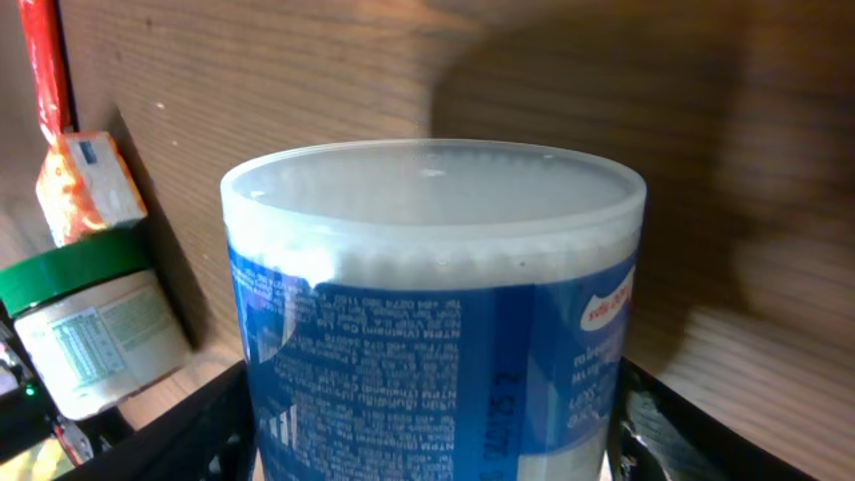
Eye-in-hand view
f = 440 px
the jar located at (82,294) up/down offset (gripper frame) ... down 4.4 centimeters
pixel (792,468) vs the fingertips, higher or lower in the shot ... lower
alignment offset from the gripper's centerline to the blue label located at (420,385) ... left 0.0 centimeters / up 2.6 centimeters
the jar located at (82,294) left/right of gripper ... left
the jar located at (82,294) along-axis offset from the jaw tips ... 11.2 centimeters
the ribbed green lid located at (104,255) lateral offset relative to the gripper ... left 16.9 centimeters
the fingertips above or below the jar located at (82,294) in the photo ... below
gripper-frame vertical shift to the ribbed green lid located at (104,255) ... down 3.1 centimeters
